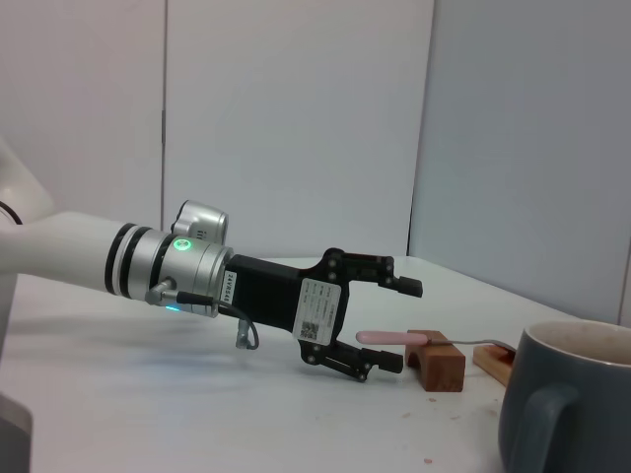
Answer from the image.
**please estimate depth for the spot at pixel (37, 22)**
approx. 73.7 cm

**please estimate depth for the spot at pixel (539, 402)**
approx. 29.2 cm

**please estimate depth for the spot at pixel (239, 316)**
approx. 46.2 cm

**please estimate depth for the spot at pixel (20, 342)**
approx. 49.9 cm

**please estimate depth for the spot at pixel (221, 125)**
approx. 84.6 cm

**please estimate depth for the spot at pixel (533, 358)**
approx. 31.9 cm

